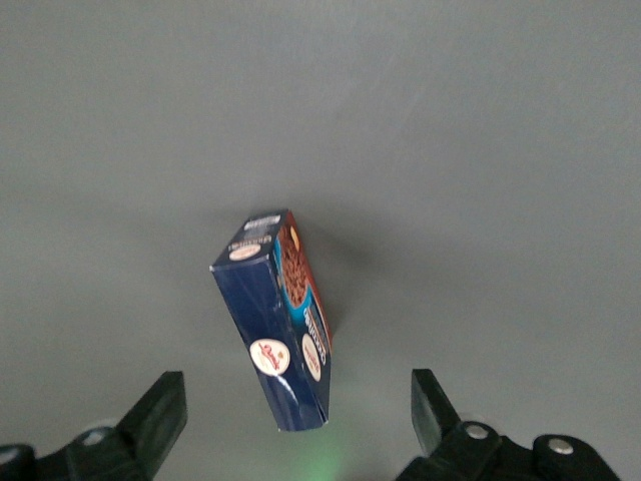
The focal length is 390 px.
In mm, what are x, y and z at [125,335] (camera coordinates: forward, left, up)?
(420, 215, -97)

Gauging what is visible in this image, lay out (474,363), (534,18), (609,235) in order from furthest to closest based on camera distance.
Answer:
(474,363) > (609,235) > (534,18)

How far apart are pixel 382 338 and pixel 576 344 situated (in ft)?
0.66

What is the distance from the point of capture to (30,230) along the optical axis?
378mm

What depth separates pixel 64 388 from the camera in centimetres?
45.0

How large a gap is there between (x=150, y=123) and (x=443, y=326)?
336 millimetres

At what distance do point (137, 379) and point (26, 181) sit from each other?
0.775ft

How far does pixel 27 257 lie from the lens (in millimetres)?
389

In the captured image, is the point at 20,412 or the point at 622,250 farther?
the point at 20,412

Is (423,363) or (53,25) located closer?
(53,25)

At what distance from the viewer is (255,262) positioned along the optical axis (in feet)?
0.77

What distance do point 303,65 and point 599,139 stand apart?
249mm

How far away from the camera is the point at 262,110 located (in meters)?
0.32

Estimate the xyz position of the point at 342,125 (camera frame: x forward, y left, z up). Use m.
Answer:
(0.323, -0.016, 0.100)

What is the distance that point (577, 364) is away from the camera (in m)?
0.41

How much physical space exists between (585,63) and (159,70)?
1.092 ft

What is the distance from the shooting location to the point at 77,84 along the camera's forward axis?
1.054ft

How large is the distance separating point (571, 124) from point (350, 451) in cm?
42.0

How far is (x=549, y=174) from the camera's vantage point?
0.33 metres

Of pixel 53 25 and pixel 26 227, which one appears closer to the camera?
pixel 53 25

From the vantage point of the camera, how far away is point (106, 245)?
1.244 ft

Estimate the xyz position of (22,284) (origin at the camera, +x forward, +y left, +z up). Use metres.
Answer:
(0.401, 0.313, -0.040)

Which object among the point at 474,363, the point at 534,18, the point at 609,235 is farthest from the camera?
the point at 474,363
